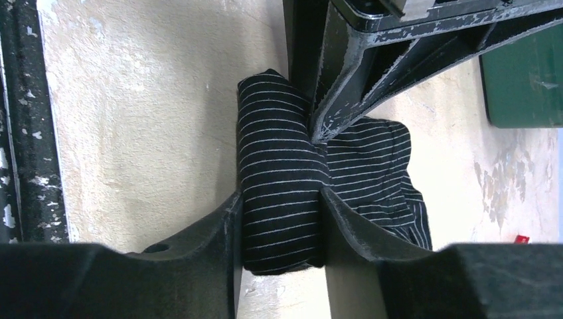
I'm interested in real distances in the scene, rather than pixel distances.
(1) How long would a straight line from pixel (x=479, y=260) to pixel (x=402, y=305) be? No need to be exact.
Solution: 0.02m
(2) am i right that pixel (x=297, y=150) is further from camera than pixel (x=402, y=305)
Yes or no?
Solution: yes
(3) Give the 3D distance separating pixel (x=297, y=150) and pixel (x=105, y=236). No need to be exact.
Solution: 0.09m
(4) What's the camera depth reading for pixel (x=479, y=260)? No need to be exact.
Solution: 0.03m
